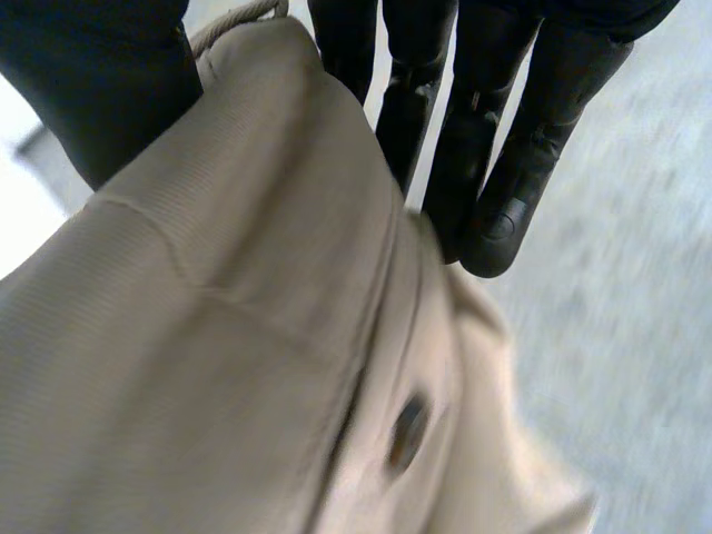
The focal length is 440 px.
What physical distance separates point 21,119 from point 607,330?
0.881m

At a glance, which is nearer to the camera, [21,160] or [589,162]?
[589,162]

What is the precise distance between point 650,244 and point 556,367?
0.559ft

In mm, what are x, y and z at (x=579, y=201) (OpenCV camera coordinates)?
(262, -71, 503)

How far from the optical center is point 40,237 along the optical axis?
0.553m

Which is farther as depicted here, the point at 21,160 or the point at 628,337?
the point at 21,160

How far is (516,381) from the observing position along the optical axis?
0.470m

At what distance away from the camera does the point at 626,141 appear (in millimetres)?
508

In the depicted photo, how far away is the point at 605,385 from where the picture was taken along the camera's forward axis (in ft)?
1.476

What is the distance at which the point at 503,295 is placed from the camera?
496 mm

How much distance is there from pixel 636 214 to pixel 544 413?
0.244m

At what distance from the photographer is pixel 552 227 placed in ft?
1.648

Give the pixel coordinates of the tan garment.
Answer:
(221,334)

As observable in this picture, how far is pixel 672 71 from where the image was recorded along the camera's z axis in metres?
0.516

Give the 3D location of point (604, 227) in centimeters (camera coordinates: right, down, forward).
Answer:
(28.4, -4.0, 48.9)

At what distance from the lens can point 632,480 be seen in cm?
42.4

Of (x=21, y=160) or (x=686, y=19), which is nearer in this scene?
(x=686, y=19)

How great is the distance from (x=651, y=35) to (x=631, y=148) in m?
0.157
